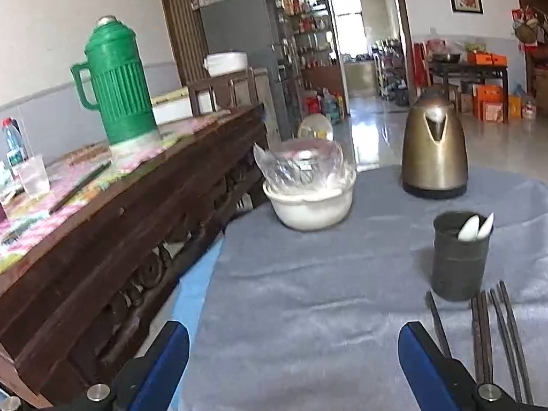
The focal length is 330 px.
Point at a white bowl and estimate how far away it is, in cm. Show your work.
Position in the image: (298, 213)
Endpoints: (272, 206), (350, 208)
Size in the image = √((350 - 272)² + (208 - 206)²) = 78 px
Actual size ≈ 14.7 cm
Depth = focal length · actual size / size in the image = 330 · 14.7 / 78 = 62.2 cm
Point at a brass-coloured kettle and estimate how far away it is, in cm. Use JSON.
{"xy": [435, 148], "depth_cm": 59.7}
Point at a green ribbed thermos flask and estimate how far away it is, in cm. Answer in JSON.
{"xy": [114, 66], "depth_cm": 55.2}
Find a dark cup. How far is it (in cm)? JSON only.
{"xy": [459, 261], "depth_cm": 36.5}
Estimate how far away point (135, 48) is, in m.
0.583
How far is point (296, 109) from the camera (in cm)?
331.7
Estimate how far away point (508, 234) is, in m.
0.492
